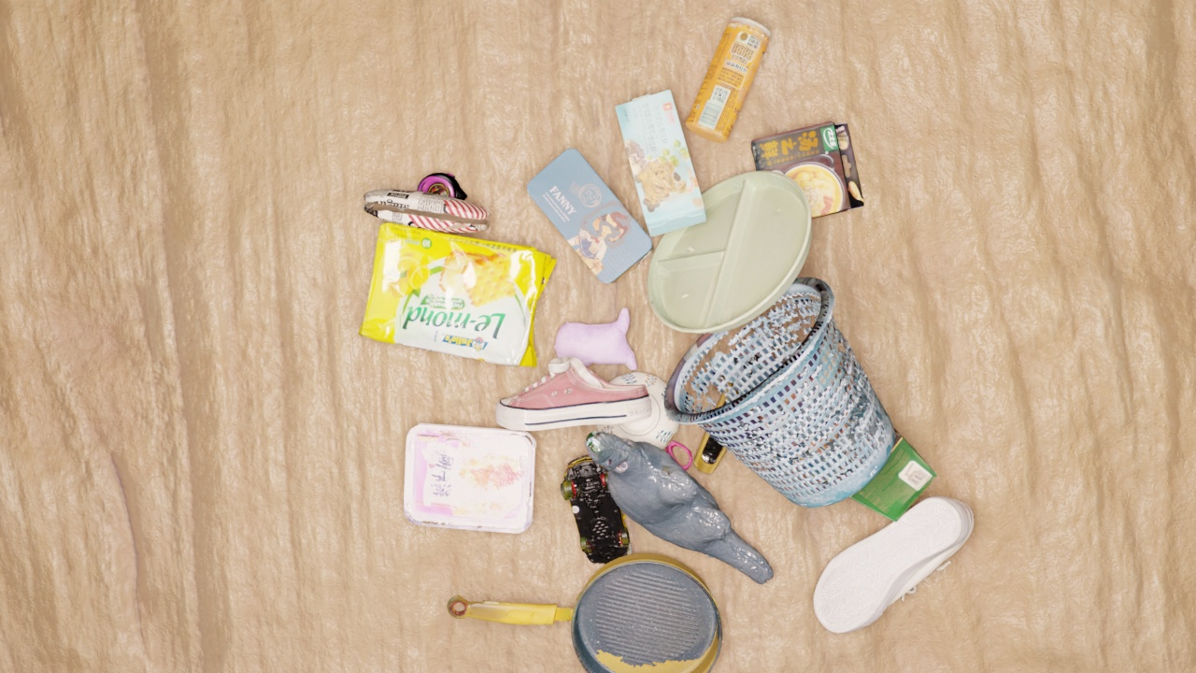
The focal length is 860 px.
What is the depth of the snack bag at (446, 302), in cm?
112.9
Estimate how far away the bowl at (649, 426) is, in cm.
110.8
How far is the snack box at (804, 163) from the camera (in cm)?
108.8
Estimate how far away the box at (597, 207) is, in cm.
111.0
